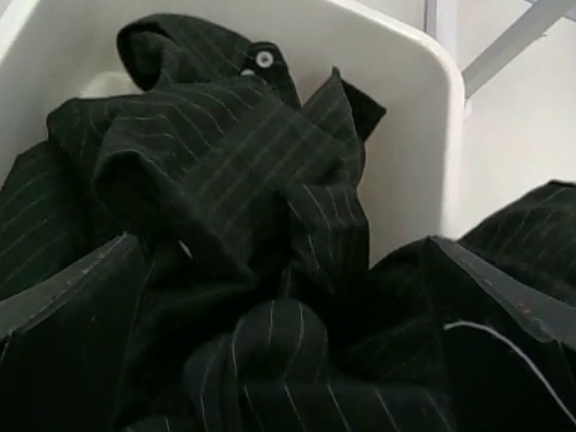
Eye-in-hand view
1. In this picture, how far from the camera is the spot at pixel 346,15? A rough figure will do. Tell me briefly.
Somewhere near 39 cm.
2. depth of the spot at pixel 251,8
A rough figure will do. Tell me briefly.
That's 40 cm.
3. Distance of the spot at pixel 567,346 from the lens? A rough figure will do. Tell me briefly.
I'd say 8 cm.
